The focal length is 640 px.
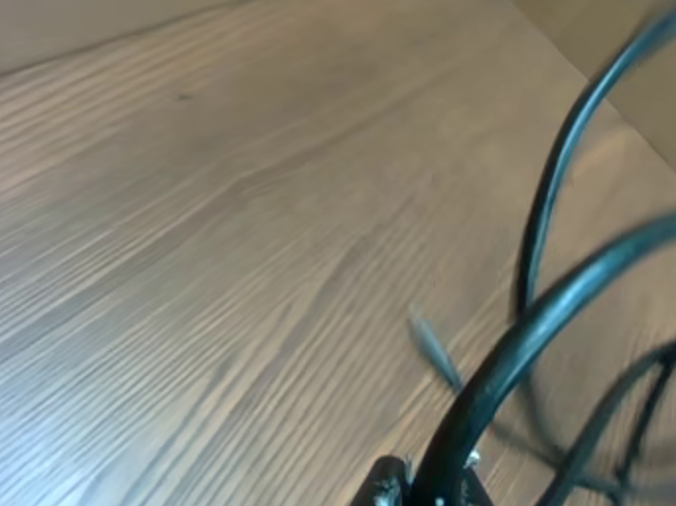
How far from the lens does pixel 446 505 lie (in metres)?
0.07

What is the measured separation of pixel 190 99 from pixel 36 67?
4.39 inches

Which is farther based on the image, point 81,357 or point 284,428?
point 284,428

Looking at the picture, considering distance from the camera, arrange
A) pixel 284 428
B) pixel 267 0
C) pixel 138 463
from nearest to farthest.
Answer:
pixel 138 463, pixel 284 428, pixel 267 0

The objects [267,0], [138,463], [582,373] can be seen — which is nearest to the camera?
[138,463]

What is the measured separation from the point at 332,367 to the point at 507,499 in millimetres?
178

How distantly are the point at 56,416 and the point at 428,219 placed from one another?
36.1 centimetres

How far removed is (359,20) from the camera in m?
0.74

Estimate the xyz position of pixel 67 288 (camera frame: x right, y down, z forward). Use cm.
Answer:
(-16.8, 2.3, 43.3)

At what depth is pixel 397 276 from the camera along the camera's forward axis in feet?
1.85

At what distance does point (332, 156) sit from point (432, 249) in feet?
0.42

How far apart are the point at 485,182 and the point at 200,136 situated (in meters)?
0.31

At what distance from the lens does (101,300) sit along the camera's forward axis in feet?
1.44

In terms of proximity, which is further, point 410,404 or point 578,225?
point 578,225

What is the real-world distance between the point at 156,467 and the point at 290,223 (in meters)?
0.22

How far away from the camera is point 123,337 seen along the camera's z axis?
432 mm

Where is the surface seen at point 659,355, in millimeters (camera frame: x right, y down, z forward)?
(366, 117, 682)

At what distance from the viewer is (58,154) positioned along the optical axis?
0.48 m

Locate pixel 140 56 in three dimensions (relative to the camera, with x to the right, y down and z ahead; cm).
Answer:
(-16.0, -16.3, 56.3)

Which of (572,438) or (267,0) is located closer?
(572,438)

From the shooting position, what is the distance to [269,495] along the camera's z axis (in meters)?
0.42

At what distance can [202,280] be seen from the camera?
47.8 cm

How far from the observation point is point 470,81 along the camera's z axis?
787 millimetres
